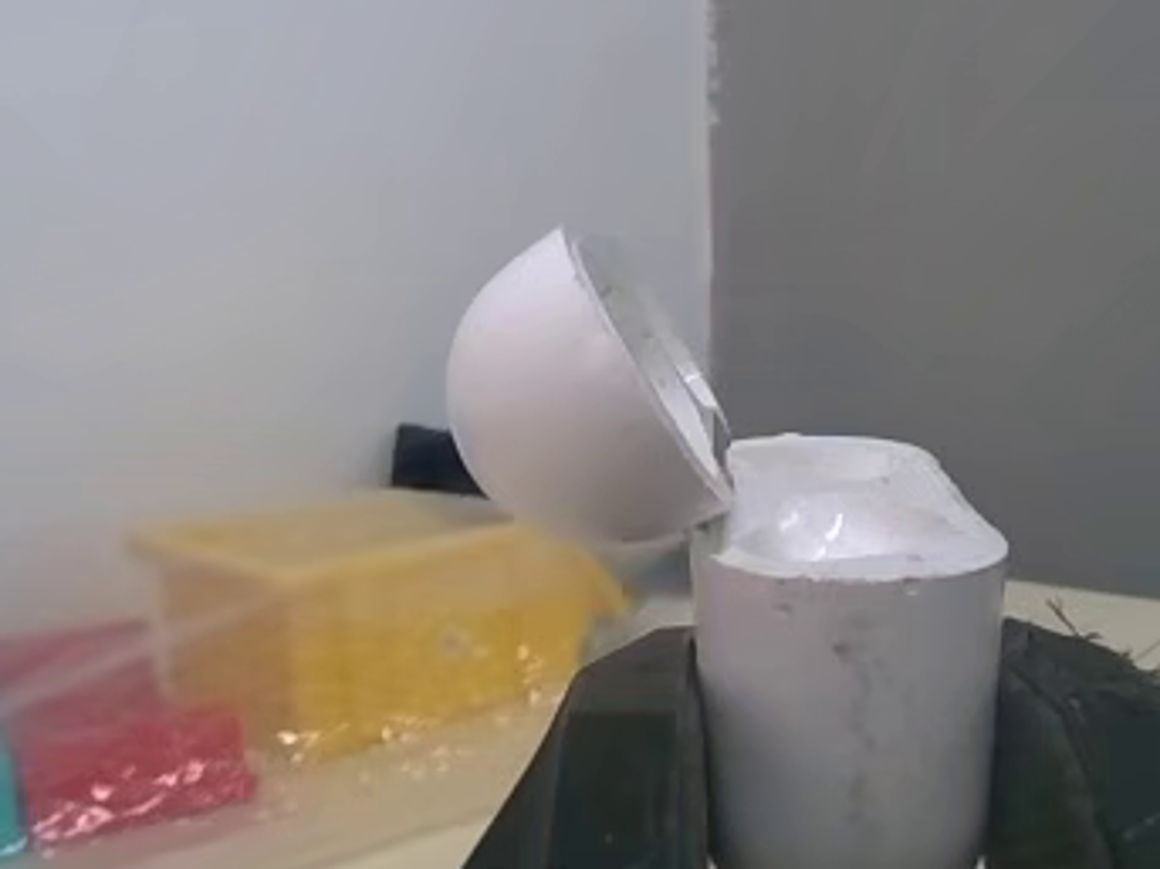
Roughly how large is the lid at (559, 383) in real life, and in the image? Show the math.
Real size: about 2.0 cm
Edges: (490, 284), (667, 536)
Size in pixels = sqrt((667 - 490)^2 + (536 - 284)^2) = 308 px
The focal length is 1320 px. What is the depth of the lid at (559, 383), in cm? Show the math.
Distance = focal length * real size / size in pixels = 1320 * 2.0 / 308 = 8.6 cm
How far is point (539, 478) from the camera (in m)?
0.086
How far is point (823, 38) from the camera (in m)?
0.891
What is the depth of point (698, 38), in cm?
94.2
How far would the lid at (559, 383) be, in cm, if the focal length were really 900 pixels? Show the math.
Distance = focal length * real size / size in pixels = 900 * 2.0 / 308 = 5.8 cm
